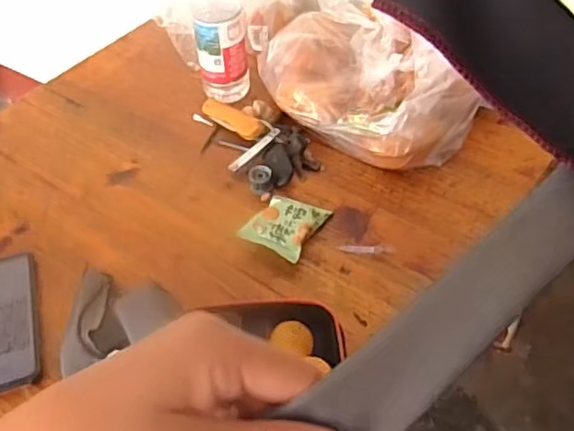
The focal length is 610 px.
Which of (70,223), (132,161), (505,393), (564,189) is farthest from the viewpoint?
(505,393)

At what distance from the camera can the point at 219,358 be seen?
0.23 metres

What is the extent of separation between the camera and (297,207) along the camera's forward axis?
0.68 meters

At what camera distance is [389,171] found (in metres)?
0.74

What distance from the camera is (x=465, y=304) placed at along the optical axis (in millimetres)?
251

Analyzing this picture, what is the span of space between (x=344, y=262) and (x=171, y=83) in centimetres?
40.4

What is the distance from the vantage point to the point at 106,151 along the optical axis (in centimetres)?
79.3

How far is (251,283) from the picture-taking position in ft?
2.09

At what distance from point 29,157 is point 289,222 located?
0.37m

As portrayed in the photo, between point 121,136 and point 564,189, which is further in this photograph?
point 121,136

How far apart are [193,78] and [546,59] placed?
2.225ft

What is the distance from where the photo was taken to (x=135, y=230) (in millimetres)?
694

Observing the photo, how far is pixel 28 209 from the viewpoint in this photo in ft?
2.38

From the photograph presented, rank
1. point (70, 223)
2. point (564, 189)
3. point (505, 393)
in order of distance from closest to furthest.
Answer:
point (564, 189) < point (70, 223) < point (505, 393)

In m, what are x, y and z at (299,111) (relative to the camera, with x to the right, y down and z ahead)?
(0.016, -0.129, 0.771)

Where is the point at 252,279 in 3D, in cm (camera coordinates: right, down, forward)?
(-3.6, 6.7, 64.1)

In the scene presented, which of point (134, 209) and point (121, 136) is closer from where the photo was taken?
point (134, 209)

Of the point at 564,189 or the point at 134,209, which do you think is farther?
the point at 134,209

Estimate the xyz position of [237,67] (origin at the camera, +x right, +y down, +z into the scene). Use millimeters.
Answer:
(-66, -194, 812)

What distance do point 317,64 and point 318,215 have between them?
0.745 feet

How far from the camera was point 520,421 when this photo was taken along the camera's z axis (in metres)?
1.09

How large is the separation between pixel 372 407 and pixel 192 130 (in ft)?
2.05

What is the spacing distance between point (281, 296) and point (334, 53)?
34.4 cm
